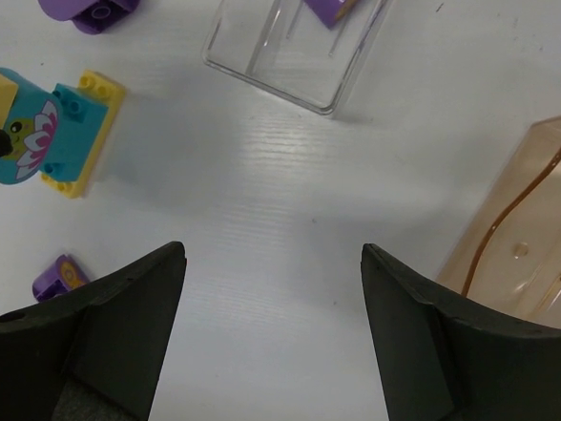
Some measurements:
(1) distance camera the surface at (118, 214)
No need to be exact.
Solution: 299 millimeters
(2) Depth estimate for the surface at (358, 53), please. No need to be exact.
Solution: 247 millimeters
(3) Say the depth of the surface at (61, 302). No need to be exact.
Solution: 88 millimeters
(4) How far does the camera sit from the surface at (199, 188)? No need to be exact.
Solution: 282 millimeters
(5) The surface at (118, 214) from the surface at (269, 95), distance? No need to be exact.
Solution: 151 millimeters
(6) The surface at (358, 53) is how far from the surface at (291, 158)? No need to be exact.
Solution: 83 millimeters
